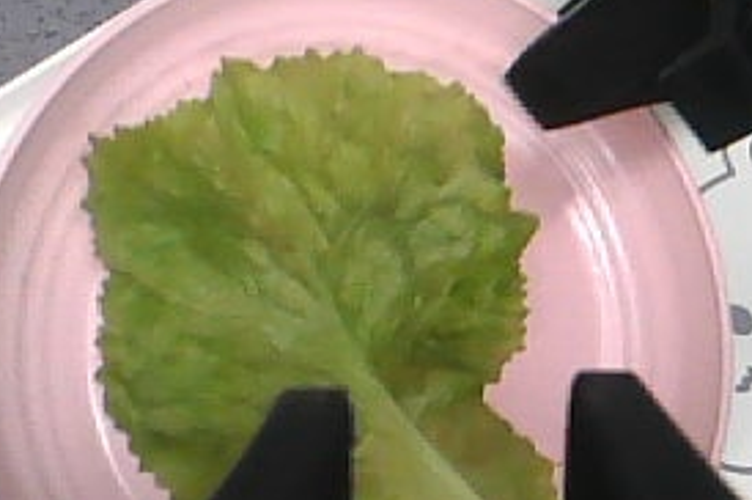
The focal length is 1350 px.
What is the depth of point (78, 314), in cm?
38.8
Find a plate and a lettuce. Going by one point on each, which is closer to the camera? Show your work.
Plate: pixel (621, 256), depth ≈ 40.7 cm
Lettuce: pixel (308, 226), depth ≈ 32.9 cm
Comparison: 32.9 < 40.7
Answer: lettuce
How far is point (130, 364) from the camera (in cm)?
33.4
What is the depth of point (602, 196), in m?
0.41
